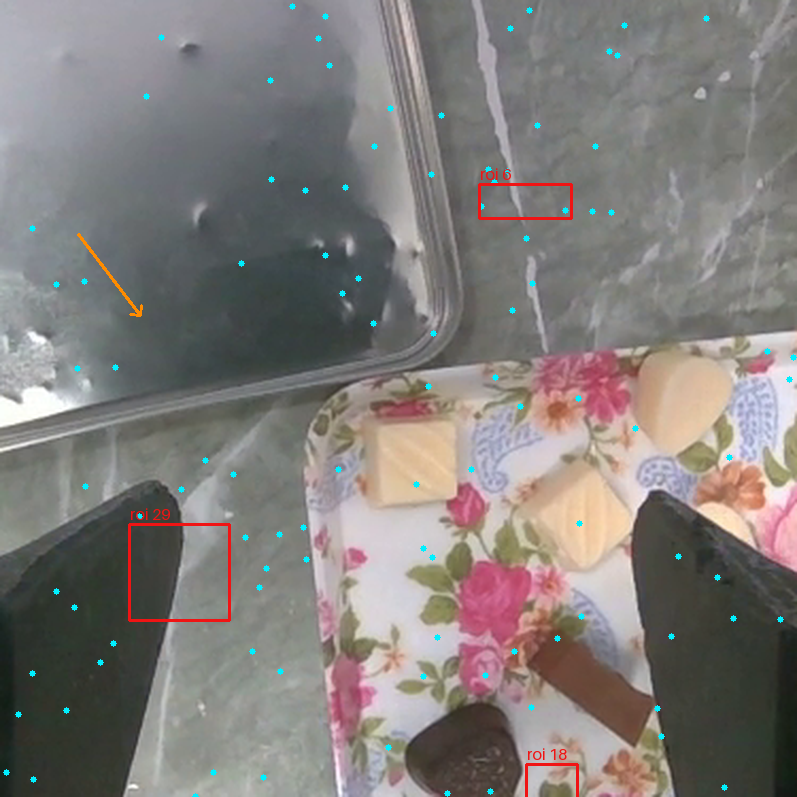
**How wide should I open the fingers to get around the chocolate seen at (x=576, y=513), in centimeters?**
2.8

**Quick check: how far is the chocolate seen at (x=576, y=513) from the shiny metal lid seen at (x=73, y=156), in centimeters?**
17.9

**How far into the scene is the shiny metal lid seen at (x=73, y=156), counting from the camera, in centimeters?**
26.1

